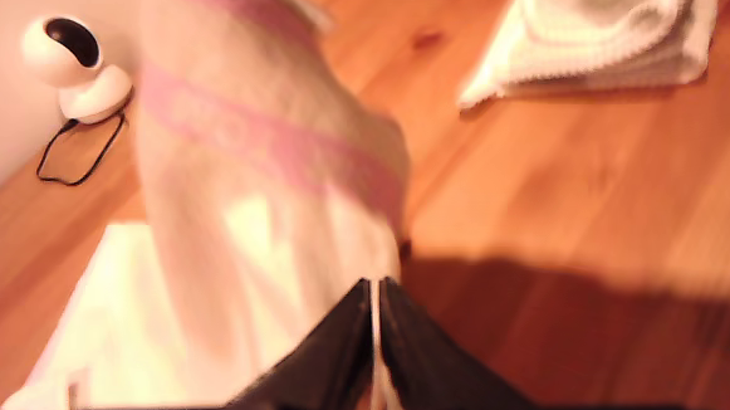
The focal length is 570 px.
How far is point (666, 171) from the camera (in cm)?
31.9
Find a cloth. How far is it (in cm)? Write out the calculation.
Location: (616, 13)
Edges: (502, 19), (717, 5)
Size in pixels = √((717 − 502)² + (19 − 5)²) = 215 px
True size ≈ 14.8 cm
Depth = focal length × true size ÷ size in pixels = 570 × 14.8 ÷ 215 = 39.2 cm
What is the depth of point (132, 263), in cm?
44.6
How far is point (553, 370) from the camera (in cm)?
26.9
